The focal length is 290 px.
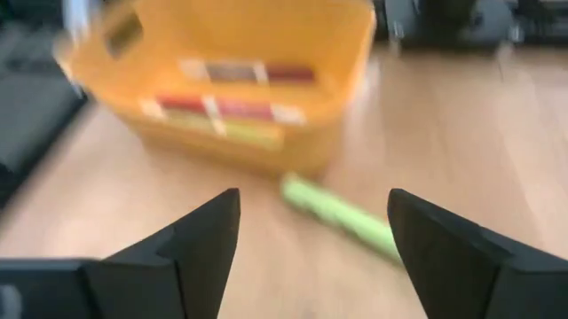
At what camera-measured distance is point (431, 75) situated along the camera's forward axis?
28.7cm

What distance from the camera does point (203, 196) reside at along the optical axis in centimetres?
22.1

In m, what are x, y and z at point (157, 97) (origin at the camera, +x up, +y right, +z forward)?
(0.059, -0.120, 0.273)

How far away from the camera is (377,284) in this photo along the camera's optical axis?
0.581 ft

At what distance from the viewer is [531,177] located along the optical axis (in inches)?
8.42

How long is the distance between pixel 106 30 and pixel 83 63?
35 millimetres

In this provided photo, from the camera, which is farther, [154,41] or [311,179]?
[154,41]

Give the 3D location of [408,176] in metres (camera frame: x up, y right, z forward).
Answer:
(-0.013, 0.096, 0.220)

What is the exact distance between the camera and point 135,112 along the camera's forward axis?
0.210 m

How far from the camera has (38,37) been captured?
363 mm

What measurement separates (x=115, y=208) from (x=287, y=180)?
0.132m

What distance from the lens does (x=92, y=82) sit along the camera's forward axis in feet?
0.706

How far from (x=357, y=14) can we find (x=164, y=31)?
177 mm

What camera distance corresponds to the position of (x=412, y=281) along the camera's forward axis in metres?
0.090

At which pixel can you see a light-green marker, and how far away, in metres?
[339,215], 0.191 metres

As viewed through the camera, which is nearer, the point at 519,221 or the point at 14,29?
the point at 519,221

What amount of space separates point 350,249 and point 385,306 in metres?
0.038

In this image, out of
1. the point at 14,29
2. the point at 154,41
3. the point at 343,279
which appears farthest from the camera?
the point at 14,29
